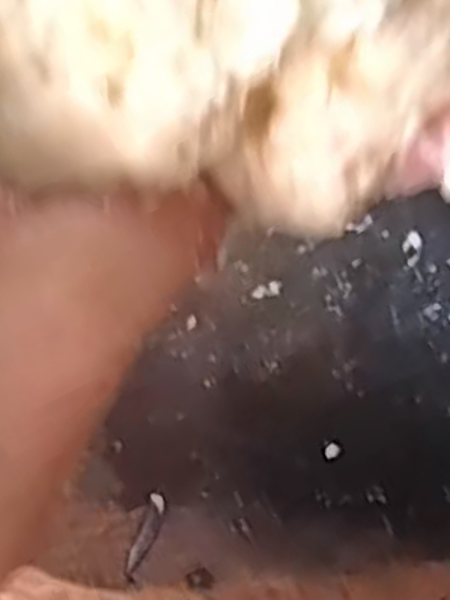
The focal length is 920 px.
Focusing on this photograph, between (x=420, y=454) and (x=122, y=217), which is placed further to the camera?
(x=420, y=454)

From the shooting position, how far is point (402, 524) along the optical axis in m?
0.259

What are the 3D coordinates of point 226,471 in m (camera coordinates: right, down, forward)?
(0.000, 0.047, 0.265)

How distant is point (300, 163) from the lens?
13.5 centimetres

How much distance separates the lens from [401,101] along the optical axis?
12.7 cm

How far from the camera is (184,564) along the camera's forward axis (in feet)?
0.835

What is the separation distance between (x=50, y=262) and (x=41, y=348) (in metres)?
0.012

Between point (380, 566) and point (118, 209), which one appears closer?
point (118, 209)

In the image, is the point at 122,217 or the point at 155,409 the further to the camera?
the point at 155,409

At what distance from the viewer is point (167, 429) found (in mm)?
271

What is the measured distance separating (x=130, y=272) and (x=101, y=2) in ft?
0.123

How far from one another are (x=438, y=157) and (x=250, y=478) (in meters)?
0.149

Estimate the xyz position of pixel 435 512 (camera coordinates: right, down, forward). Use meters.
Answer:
(0.057, 0.057, 0.260)

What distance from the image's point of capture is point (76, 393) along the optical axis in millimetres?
122

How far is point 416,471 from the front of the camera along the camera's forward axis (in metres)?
0.266

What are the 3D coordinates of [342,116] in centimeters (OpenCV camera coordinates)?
(1.7, -2.6, 12.9)

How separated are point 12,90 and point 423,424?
0.184 meters

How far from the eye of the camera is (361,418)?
27.2cm

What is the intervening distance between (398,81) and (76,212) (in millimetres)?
49

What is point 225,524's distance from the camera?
10.19 inches

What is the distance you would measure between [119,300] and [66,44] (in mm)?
35
